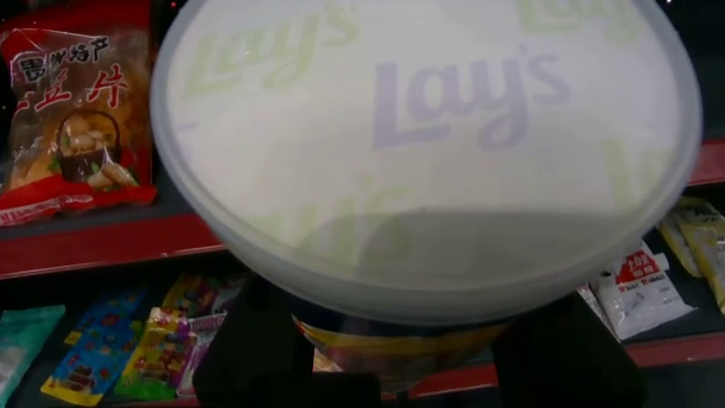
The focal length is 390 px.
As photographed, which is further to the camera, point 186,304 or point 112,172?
point 186,304

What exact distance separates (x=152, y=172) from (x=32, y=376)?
0.618 meters

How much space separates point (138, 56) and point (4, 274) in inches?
10.27

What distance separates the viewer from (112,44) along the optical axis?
42.0cm

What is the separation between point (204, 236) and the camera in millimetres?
359

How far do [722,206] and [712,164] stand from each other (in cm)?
60.4

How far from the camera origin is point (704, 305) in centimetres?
64.4

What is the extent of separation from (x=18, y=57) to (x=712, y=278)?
106.4cm

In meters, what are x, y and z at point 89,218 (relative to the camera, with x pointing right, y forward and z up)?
(-0.267, 0.381, -0.015)

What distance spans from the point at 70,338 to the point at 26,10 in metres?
0.590

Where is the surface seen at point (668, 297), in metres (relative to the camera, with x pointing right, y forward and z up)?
(0.519, 0.642, -0.158)

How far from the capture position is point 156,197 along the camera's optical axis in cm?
38.4

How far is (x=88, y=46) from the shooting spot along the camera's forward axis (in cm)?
42.4

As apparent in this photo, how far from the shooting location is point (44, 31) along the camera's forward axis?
17.20 inches

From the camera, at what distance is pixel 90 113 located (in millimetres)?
391

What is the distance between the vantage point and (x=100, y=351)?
73.2cm

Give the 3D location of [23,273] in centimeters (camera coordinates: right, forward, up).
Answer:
(-33.3, 38.2, -6.8)

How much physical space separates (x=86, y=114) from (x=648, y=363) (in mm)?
853

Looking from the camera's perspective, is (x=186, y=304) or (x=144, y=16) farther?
(x=186, y=304)

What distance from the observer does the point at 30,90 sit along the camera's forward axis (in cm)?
43.3
